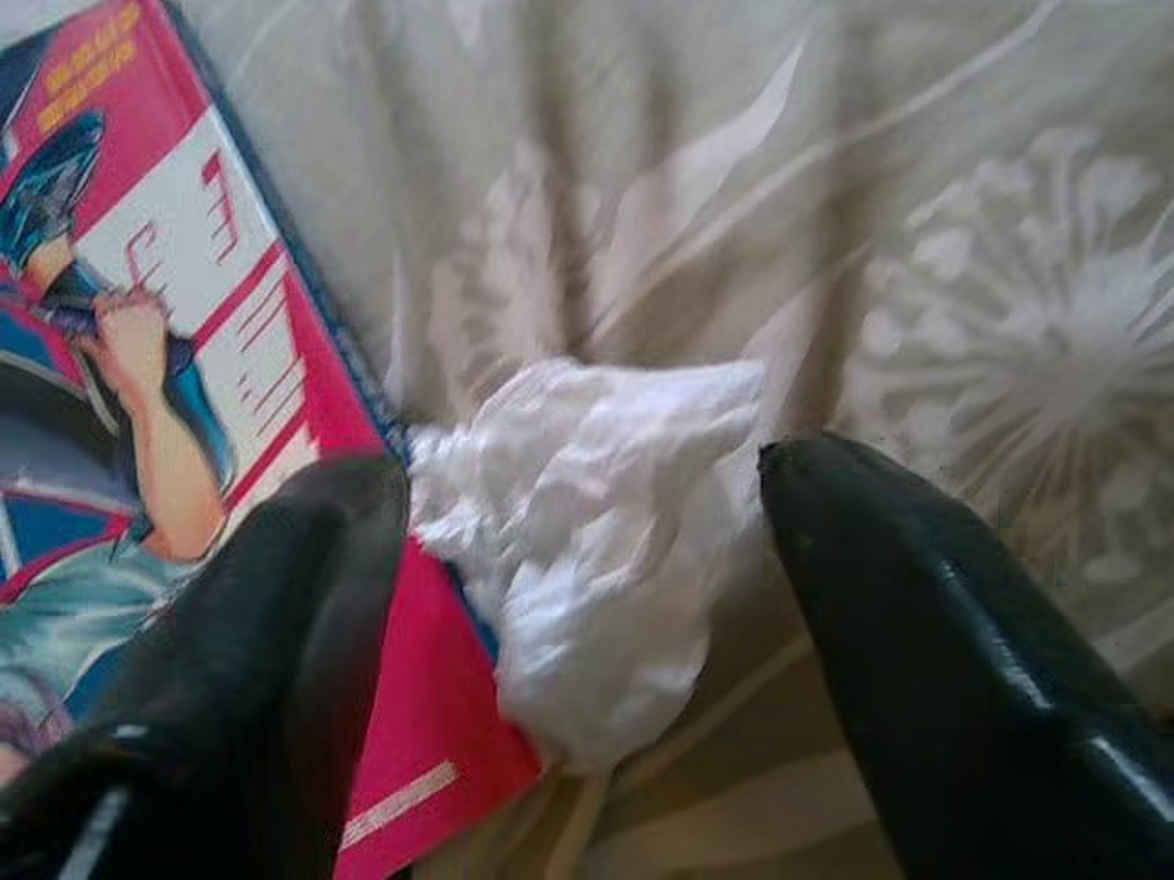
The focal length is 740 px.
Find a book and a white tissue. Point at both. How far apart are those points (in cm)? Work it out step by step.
Book: pixel (180, 365), depth ≈ 14.1 cm
White tissue: pixel (584, 508), depth ≈ 10.3 cm
Gap across the image ≈ 8.1 cm
Depth gap = 14.1 - 10.3 = 3.8 cm
Distance = sqrt(gap across the image^2 + depth gap^2) = sqrt(8.1^2 + 3.8^2) = 8.9 cm
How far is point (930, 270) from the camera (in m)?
0.131
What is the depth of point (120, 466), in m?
0.136
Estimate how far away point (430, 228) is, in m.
0.149
